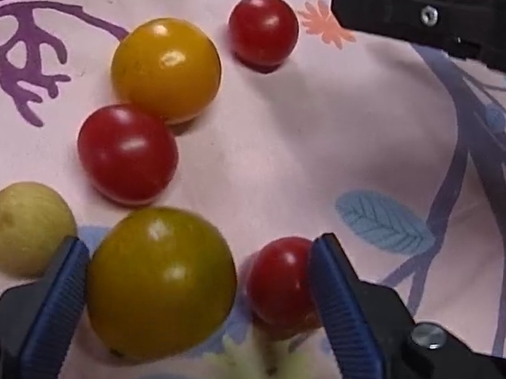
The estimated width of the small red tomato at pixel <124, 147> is 3 centimetres.
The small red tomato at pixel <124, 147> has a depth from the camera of 14 centimetres.
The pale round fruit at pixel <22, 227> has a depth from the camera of 11 centimetres.
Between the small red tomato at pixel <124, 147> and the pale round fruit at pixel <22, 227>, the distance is 4 centimetres.
